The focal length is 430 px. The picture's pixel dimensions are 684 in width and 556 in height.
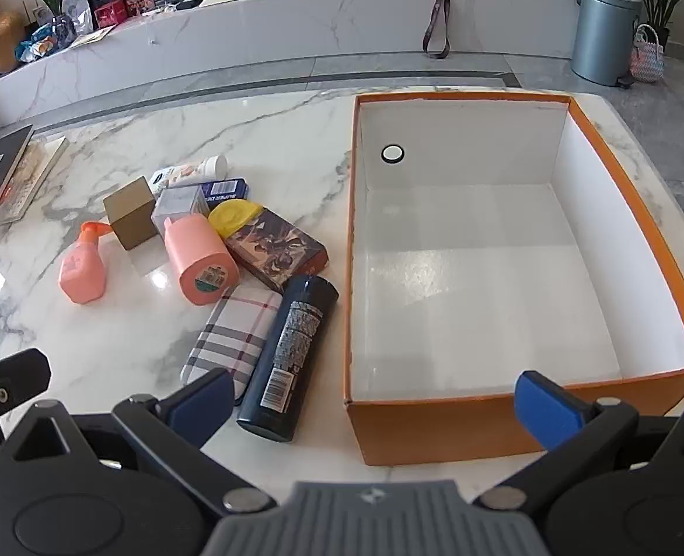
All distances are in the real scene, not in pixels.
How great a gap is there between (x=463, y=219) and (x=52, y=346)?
455mm

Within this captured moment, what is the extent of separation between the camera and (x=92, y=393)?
350 millimetres

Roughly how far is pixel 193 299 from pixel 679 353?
389 mm

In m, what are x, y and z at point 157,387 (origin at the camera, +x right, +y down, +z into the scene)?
(-0.162, 0.095, 0.349)

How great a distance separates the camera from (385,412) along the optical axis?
0.209 metres

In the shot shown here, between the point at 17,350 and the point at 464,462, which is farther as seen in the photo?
the point at 17,350

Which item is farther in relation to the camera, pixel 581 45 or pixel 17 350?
pixel 581 45

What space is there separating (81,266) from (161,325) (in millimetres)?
115

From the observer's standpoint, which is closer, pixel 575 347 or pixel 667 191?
pixel 575 347

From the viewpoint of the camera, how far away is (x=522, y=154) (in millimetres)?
422

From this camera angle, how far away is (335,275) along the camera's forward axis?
0.404 meters

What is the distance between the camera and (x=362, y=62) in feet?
5.338

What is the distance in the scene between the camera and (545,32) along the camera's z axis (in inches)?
58.50

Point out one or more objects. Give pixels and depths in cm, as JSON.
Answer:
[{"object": "patterned box", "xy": [276, 250], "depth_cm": 40.0}, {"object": "orange box", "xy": [501, 422], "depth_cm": 22.3}, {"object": "brown cube box", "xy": [131, 219], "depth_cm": 44.0}, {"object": "plaid case", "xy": [235, 335], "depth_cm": 34.9}, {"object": "big pink bottle", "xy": [200, 262], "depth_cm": 36.2}, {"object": "small pink spray bottle", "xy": [83, 270], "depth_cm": 39.7}]

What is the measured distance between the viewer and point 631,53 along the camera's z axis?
1339 millimetres

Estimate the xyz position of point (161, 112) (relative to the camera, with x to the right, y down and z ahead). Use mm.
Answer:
(-321, -286, 681)

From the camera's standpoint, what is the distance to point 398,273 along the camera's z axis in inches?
15.57

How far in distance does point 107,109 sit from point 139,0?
603mm
